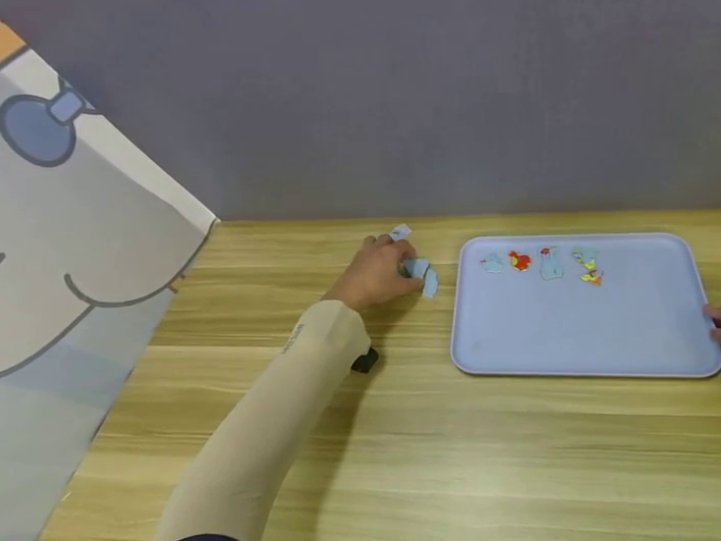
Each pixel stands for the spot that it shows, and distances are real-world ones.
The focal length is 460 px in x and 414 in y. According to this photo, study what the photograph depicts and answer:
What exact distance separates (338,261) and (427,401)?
0.26 m

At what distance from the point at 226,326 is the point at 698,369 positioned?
0.59 meters

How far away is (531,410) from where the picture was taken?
47.9 centimetres

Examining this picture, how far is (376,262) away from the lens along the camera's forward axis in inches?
21.93

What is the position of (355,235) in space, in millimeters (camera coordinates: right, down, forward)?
(-6, -58, 705)

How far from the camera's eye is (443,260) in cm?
63.2

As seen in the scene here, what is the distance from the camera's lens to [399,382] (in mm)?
550

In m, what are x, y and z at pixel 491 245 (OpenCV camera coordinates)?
(0.179, -0.039, 0.619)

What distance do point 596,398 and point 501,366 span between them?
0.361ft

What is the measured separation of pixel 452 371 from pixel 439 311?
0.09 m

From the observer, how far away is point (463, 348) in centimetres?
54.5

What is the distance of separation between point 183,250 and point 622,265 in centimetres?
62.4

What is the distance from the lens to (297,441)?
445 mm

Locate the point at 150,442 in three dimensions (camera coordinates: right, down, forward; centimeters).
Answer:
(-23.1, 21.6, 60.8)

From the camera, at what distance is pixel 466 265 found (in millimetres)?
616

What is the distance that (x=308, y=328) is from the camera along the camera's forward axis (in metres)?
0.49

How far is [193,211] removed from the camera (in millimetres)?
751
